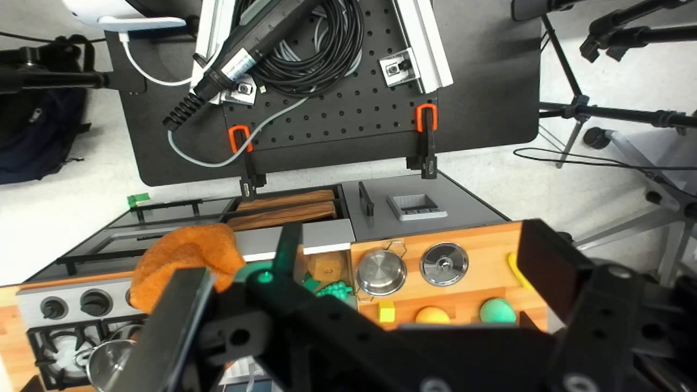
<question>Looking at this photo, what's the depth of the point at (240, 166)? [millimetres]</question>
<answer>585</answer>
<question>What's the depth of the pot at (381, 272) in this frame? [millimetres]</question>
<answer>793</answer>
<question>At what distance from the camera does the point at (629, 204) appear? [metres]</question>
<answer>1.417</answer>
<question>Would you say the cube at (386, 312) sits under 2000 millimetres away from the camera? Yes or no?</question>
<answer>yes</answer>
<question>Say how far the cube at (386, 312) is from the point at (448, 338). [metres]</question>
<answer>0.740</answer>
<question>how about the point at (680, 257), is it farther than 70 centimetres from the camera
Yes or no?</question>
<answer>yes</answer>
